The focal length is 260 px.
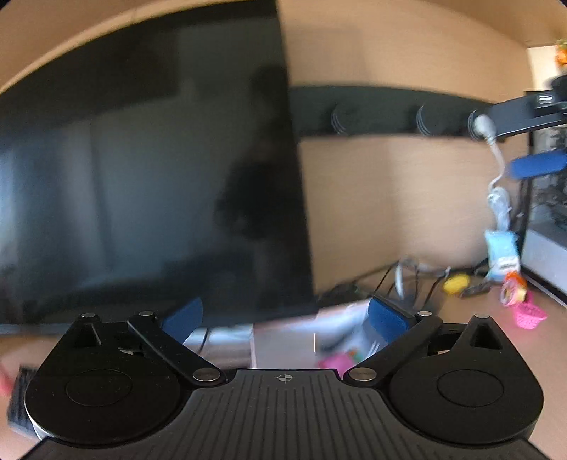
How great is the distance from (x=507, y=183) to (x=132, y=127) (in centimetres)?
72.7

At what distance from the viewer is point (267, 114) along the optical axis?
267 mm

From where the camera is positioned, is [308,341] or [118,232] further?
[308,341]

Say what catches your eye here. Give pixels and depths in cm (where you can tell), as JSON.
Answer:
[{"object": "bright pink mesh basket", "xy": [530, 315]}, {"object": "light blue packet", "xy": [501, 251], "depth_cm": 41.9}, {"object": "shallow pink cardboard box", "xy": [284, 340], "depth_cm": 36.2}, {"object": "big dark flat monitor", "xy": [141, 177], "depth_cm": 26.7}]

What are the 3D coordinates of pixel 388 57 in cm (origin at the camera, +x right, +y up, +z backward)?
(17.4, 29.5, -34.1)

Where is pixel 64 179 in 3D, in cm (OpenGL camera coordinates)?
(-28.3, 7.1, -24.9)

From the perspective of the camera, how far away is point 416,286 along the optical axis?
19.03 inches

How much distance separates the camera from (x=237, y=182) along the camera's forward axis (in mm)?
283

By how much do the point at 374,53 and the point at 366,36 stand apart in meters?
0.033

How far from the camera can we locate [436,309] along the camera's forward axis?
42.2cm

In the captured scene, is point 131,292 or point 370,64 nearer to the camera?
point 131,292

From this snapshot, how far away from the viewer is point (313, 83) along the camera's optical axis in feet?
1.149

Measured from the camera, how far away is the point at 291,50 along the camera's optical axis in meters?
0.330

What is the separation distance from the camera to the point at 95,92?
0.230m

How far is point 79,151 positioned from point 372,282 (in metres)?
0.520

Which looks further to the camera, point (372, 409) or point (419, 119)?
point (419, 119)

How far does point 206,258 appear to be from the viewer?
0.302 meters

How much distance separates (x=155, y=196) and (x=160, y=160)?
42 millimetres
